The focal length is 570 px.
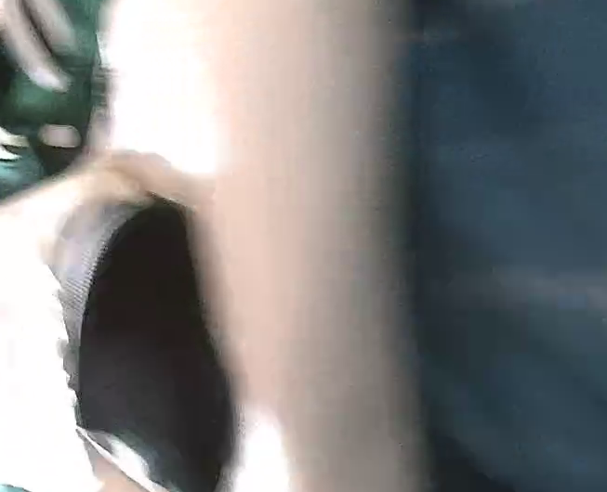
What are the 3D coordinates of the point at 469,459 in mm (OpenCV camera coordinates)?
(39, 47, 122)

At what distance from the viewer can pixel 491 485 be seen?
117mm

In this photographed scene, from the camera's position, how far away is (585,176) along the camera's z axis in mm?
103

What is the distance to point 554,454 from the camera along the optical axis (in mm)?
106

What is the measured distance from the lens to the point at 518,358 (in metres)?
0.11

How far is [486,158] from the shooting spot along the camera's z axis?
0.12m

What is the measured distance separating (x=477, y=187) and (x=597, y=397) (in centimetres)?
5.0

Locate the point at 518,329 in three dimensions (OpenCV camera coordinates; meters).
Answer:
(0.045, 0.016, 0.113)

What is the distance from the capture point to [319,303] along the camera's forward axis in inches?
4.66

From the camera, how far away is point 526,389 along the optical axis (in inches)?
4.40

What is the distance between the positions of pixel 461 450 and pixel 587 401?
0.04 metres

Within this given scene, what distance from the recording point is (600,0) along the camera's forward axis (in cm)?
9.7

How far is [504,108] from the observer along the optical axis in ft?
0.38

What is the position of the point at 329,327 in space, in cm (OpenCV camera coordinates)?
(0.5, 1.7, 11.8)
